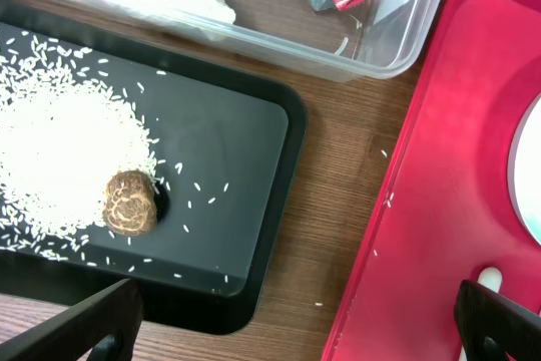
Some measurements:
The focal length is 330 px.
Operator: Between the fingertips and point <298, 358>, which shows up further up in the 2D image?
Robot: the fingertips
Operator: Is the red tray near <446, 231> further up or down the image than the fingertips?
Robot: up
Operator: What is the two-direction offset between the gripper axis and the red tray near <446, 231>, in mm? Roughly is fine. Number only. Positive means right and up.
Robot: (129, -94)
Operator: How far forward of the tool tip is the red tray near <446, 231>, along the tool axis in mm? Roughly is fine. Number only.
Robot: 168
